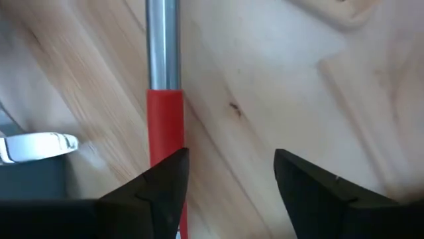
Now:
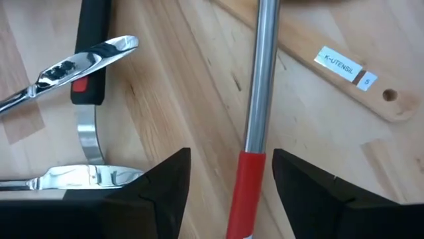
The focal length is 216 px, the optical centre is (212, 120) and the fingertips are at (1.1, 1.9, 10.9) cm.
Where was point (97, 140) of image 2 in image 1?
[3, 107]
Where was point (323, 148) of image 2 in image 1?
[272, 74]
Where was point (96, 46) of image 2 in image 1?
out of view
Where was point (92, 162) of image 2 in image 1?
[7, 133]
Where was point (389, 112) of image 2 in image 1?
[344, 14]
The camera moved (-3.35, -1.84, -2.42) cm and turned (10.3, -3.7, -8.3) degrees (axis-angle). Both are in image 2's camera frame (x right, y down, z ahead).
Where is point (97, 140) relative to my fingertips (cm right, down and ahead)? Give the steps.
Same point in image 1: (3, 107)
Lens distortion: small
Without the rotation = (3, 107) rotated by (-10.3, 3.7, 8.3) degrees = (31, 118)
Parallax in x = 31 − 97 = -66 px
Pixels from centre = 31 − 212 = -181 px
Depth = (focal length × move right − pixels from centre × move ahead) / parallax = (216 × (-3.35) − (-181) × (-2.42)) / (-66) = (-723.6 − 438.02) / (-66) = -1161.62 / (-66) = 17.6 cm
Right of the camera = (x − centre x) × depth / focal length = (97 − 212) × 17.6 / 216 = -9.4 cm
Down from the camera = (y − centre y) × depth / focal length = (140 − 120) × 17.6 / 216 = 1.6 cm
Offset = (right, down, depth) − fingertips = (-9.4, 1.6, 17.6) − (1.1, 1.9, 10.9) = (-10.5, -0.3, 6.7) cm
If I closed now, would that point be between the fingertips? no
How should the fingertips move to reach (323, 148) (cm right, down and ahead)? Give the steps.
Same point in image 1: (272, 74)
Lens distortion: small
Without the rotation = (272, 74) rotated by (-10.3, 3.7, 8.3) degrees = (289, 123)
Parallax in x = 289 − 323 = -34 px
Pixels from centre = 289 − 212 = 77 px
Depth = (focal length × move right − pixels from centre × move ahead) / parallax = (216 × (-3.35) − 77 × (-2.42)) / (-34) = (-723.6 − (-186.34)) / (-34) = -537.26 / (-34) = 15.8 cm
Right of the camera = (x − centre x) × depth / focal length = (323 − 212) × 15.8 / 216 = 8.1 cm
Down from the camera = (y − centre y) × depth / focal length = (148 − 120) × 15.8 / 216 = 2.0 cm
Offset = (right, down, depth) − fingertips = (8.1, 2.0, 15.8) − (1.1, 1.9, 10.9) = (7.0, 0.1, 4.9) cm
If I closed now, would that point be between the fingertips? no
